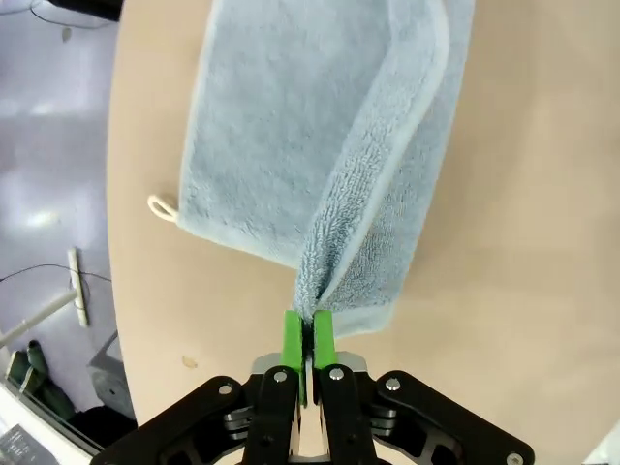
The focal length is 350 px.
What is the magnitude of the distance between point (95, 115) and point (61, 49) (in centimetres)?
46.8

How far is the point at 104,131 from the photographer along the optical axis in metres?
1.32

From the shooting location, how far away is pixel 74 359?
2.01 meters

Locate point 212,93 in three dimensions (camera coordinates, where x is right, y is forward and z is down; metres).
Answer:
(-0.074, 0.247, -0.111)

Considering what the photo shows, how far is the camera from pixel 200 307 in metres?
0.32

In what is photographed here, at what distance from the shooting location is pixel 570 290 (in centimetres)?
22.5

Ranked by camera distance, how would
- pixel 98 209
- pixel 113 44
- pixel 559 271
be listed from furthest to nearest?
pixel 98 209
pixel 113 44
pixel 559 271

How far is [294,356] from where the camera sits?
0.12 meters

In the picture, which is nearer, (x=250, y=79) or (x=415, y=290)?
(x=250, y=79)

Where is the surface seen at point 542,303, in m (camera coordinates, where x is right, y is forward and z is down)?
(0.186, 0.235, 0.052)

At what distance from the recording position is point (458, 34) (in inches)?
7.19

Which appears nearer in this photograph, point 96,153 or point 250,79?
point 250,79

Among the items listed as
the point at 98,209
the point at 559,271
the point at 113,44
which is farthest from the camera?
the point at 98,209

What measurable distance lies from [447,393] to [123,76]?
410 mm

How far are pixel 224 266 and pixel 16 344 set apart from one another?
3.17 metres

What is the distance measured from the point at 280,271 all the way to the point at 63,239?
1.89 meters

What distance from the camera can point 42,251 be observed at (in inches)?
67.49

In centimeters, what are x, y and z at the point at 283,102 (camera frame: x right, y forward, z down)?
(-1.8, 23.7, -9.7)

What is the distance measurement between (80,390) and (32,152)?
5.931 feet

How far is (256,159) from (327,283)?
0.14 meters

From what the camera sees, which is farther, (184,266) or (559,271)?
(184,266)

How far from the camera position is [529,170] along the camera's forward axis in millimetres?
209

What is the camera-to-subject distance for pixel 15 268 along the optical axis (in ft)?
6.19
